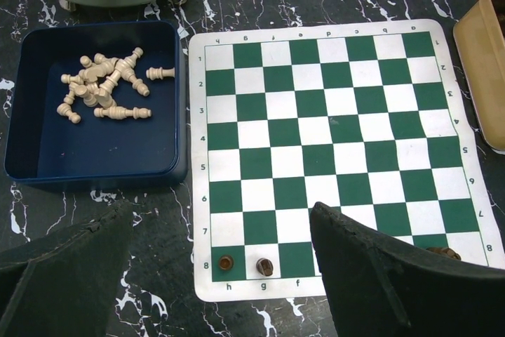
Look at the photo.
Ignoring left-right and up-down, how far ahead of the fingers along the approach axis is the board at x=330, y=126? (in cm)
19.4 cm forward.
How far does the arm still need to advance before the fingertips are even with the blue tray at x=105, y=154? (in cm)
16.9 cm forward.
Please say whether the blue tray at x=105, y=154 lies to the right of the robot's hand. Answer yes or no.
no
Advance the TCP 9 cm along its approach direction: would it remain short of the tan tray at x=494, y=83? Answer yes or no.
yes
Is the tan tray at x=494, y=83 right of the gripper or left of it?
Right, as far as I can tell.
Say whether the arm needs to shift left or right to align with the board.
right
